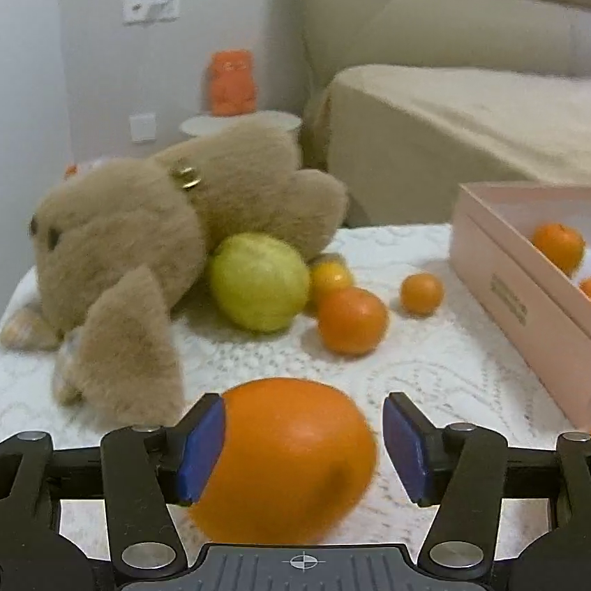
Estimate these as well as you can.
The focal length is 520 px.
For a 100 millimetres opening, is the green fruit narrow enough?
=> yes
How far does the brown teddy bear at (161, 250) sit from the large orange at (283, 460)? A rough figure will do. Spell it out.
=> one hundred seventy-one millimetres
